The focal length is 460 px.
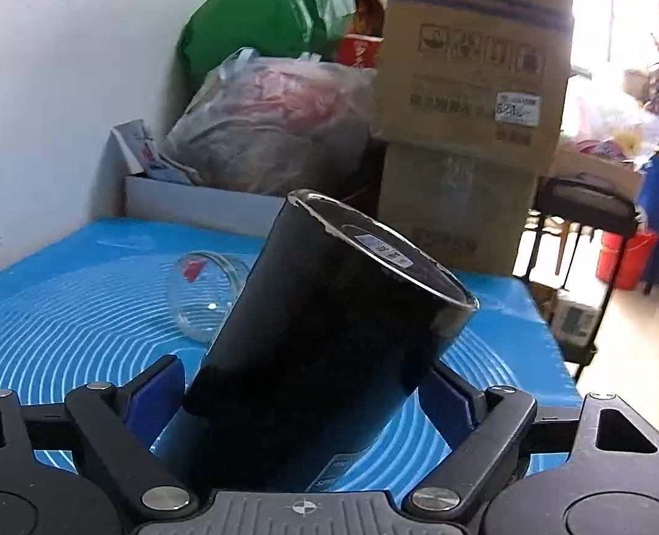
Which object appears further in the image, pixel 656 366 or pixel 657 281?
pixel 657 281

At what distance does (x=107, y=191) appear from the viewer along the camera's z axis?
0.706 metres

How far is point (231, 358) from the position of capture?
4.56 inches

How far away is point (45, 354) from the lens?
34.5 centimetres

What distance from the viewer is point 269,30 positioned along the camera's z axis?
738 mm

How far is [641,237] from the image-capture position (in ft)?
6.040

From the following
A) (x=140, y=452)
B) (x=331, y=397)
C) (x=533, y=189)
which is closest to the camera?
(x=140, y=452)

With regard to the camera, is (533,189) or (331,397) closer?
(331,397)

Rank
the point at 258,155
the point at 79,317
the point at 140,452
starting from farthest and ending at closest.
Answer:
1. the point at 258,155
2. the point at 79,317
3. the point at 140,452

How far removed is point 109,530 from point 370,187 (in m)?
0.790

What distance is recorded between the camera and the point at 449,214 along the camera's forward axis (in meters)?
0.686

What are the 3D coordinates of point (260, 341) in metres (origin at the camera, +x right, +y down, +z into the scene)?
(-0.017, 0.018, 0.111)

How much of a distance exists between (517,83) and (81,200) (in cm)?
66.0

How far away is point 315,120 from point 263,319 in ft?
2.127

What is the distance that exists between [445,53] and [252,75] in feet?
1.144

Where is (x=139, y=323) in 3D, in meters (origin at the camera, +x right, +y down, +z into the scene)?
(-0.187, 0.056, 0.420)

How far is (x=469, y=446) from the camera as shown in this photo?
7.3 centimetres

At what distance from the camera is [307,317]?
10.6cm

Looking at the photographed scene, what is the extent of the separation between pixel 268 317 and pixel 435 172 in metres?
0.607

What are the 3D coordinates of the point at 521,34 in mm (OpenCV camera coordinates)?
(250, -296, 493)

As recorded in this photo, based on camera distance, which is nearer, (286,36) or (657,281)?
(286,36)

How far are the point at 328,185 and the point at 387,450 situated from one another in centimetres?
51.7

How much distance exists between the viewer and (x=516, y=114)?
53.5cm
